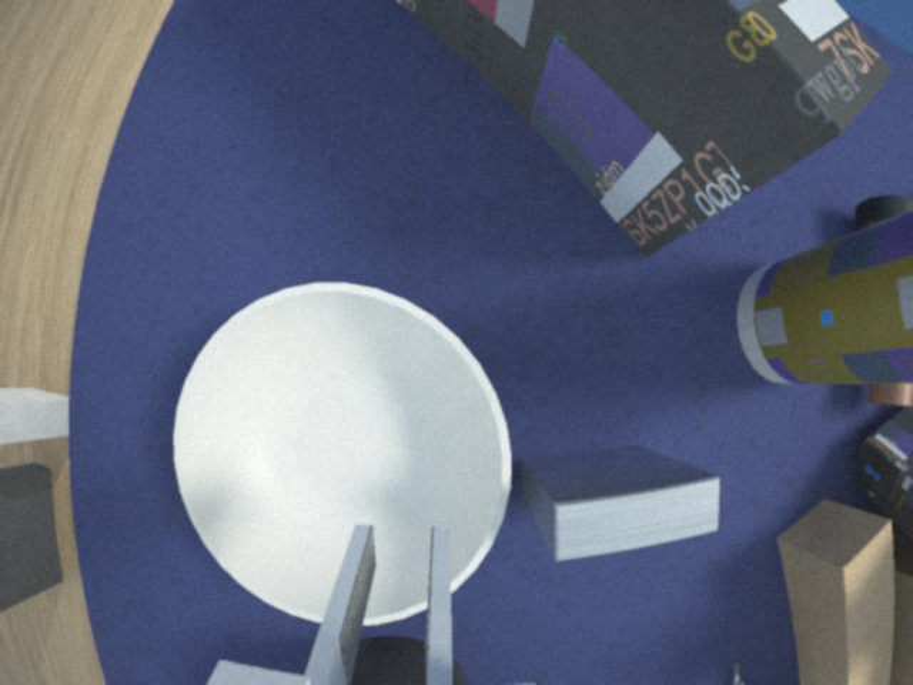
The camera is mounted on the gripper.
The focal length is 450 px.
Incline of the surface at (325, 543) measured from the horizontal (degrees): 42
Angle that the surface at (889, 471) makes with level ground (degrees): 89
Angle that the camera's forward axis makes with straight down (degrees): 4
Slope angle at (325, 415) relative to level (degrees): 0
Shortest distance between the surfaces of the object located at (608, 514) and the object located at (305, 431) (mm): 10
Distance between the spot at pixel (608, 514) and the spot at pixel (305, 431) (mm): 137
